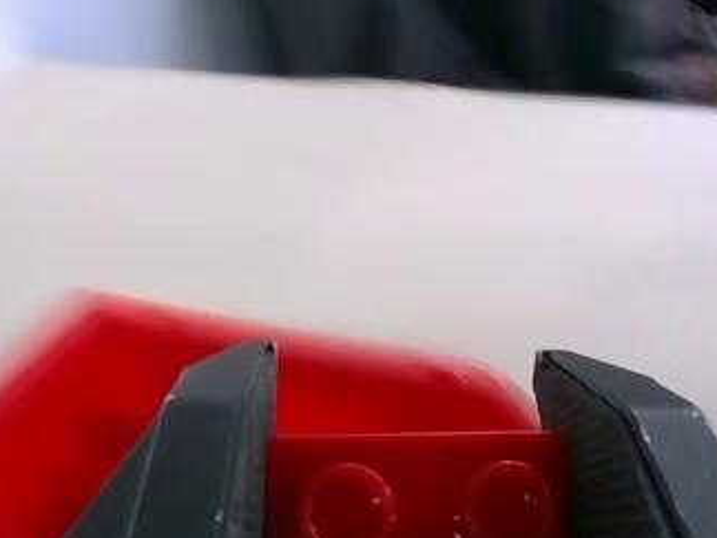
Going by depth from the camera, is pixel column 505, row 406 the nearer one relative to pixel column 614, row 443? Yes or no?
no
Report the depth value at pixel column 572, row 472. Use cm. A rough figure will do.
~9 centimetres
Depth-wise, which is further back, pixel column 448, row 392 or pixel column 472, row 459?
pixel column 448, row 392
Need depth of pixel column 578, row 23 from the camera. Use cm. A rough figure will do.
~94 centimetres
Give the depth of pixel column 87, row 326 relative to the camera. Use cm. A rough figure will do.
~28 centimetres
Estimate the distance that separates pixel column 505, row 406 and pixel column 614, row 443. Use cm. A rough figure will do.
~16 centimetres
